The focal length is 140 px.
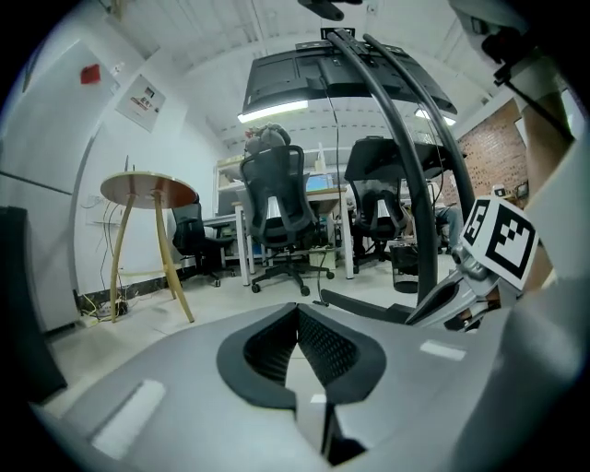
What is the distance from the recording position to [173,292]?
819 mm

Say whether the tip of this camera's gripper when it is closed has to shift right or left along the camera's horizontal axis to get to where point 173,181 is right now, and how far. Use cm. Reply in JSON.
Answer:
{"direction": "left", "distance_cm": 58.1}

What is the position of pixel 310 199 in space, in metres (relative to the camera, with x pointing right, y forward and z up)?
(0.144, 1.116, 0.293)

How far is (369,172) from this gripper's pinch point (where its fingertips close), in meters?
0.55

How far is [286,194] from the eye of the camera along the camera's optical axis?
1002mm

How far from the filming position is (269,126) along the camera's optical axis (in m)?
0.84

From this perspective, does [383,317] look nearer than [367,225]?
Yes

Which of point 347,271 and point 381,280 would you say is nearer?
point 381,280

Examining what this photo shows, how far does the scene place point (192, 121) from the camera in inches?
61.23

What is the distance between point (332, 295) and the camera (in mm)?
554

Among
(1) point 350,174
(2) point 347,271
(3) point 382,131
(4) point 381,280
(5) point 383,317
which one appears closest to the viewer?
(5) point 383,317

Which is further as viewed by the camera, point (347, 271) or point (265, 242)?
point (347, 271)

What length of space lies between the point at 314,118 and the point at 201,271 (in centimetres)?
340.9

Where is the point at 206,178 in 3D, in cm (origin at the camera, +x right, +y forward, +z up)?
(-150.1, 208.9, 98.8)

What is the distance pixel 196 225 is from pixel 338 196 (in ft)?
5.44

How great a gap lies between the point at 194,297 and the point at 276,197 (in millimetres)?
981

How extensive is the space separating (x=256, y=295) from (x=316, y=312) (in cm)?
95.6

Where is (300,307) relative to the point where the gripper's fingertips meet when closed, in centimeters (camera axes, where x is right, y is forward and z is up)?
(-0.2, -0.9, -0.3)

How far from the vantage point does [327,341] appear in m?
0.07

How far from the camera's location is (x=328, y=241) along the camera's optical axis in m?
2.00

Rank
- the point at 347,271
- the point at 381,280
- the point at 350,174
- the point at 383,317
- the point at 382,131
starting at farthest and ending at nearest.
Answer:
the point at 382,131
the point at 347,271
the point at 381,280
the point at 350,174
the point at 383,317

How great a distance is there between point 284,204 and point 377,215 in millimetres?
783

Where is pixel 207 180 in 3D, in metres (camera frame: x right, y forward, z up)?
(-1.501, 2.151, 0.977)

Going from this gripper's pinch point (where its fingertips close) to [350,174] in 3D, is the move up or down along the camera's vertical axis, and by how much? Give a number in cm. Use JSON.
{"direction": "up", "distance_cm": 30.1}

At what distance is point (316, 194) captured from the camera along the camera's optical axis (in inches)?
43.63

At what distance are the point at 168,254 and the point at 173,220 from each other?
1085 millimetres

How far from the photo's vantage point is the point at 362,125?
254.6 cm
